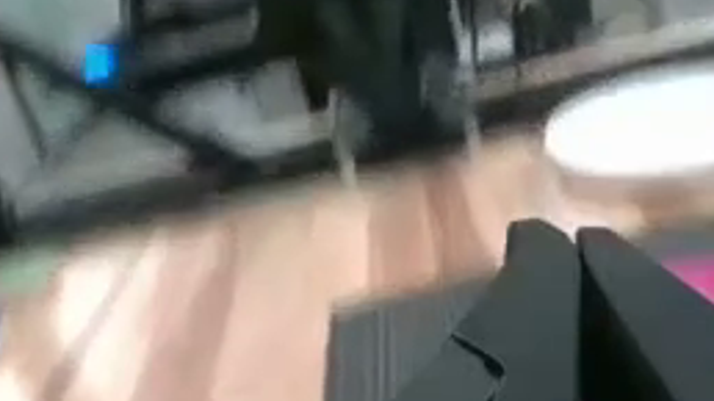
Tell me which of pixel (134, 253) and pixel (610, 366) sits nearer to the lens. pixel (610, 366)
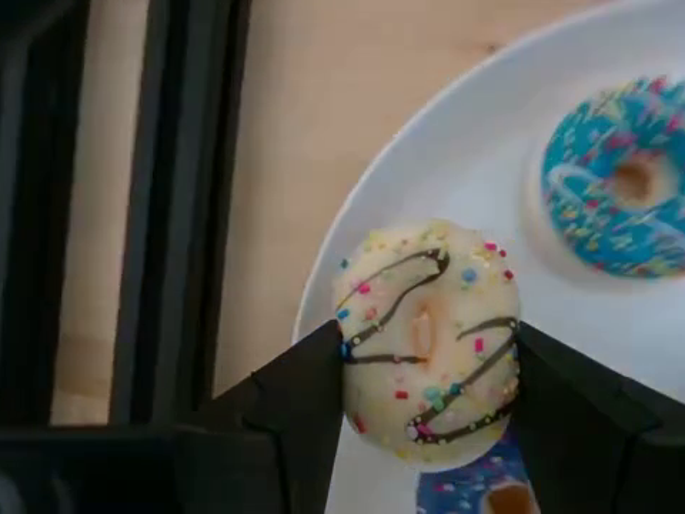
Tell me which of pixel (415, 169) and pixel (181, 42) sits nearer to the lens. pixel (415, 169)
